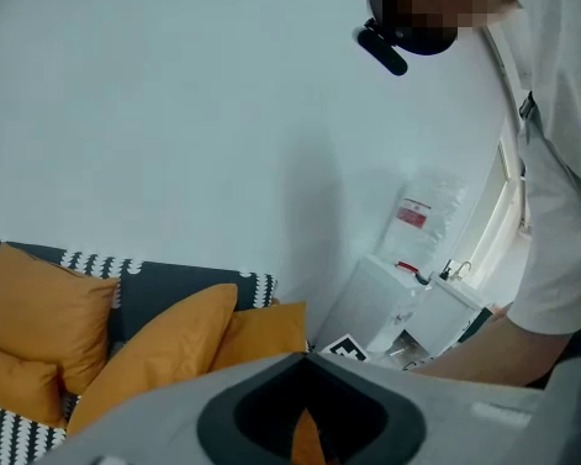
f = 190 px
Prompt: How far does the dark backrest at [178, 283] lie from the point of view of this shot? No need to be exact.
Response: 59 centimetres.

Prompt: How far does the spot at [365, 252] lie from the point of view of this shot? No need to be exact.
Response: 90 centimetres.

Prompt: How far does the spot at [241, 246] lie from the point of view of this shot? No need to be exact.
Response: 67 centimetres.

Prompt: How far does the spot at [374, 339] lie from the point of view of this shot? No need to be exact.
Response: 73 centimetres.

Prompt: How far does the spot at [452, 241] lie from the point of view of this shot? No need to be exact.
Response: 128 centimetres.

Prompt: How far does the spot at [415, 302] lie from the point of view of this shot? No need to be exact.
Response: 74 centimetres.

